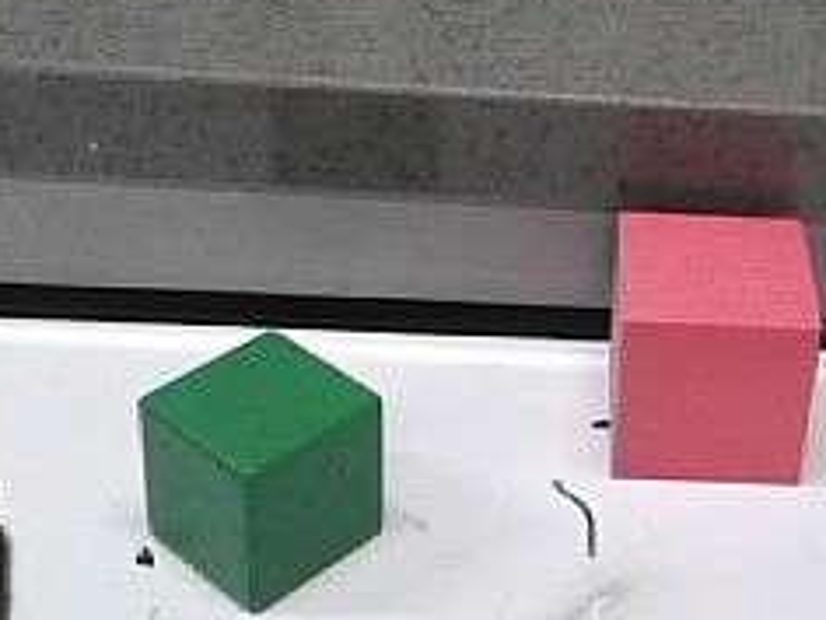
Which side of the image centre is crowded by the green cube located at 260,446, left or right?
Answer: left
Swinging the camera to the left, is the green cube located at 260,446 lost from view later or earlier than the middle of the current shot?
Answer: later
